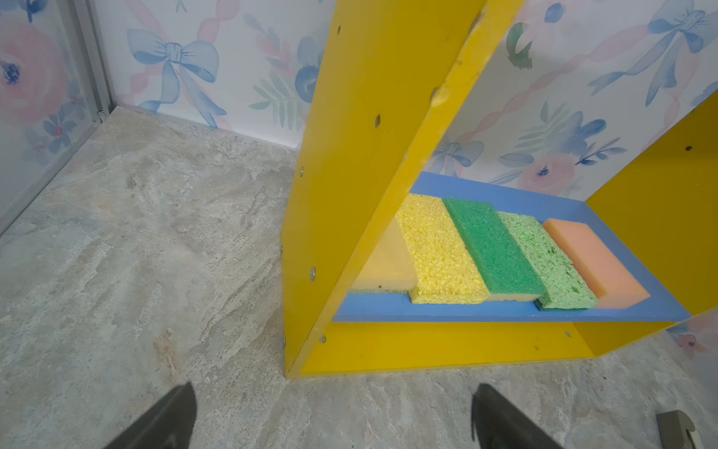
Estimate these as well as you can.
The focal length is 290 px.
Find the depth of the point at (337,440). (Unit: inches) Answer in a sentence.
The z-distance from the camera to the point at (337,440) is 11.2 inches.

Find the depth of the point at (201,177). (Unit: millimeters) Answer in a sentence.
The depth of the point at (201,177) is 445 millimeters.

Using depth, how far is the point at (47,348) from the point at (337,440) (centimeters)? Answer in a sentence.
The distance of the point at (47,348) from the point at (337,440) is about 29.1 centimeters.

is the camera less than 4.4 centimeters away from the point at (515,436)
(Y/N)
N

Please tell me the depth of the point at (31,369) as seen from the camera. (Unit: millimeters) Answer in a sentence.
The depth of the point at (31,369) is 228 millimeters.

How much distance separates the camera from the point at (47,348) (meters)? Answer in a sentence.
From the viewpoint of this photo, the point at (47,348) is 0.241 meters away.

